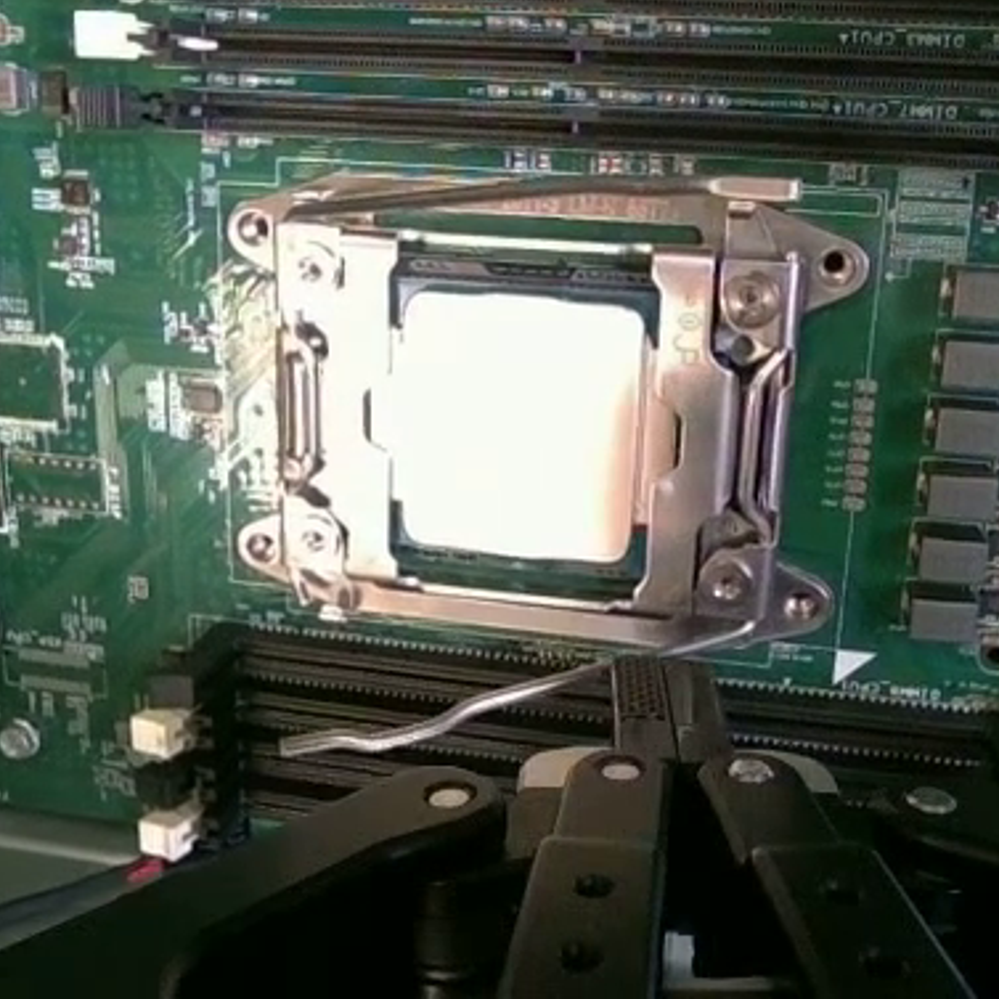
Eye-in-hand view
### Suppose the green motherboard located at x=3, y=205 gets nudged to the left in the picture; would it end up more centred?
no

### Would you need to subtract from the green motherboard located at x=3, y=205's x-coordinate to reach the centre's x?
no

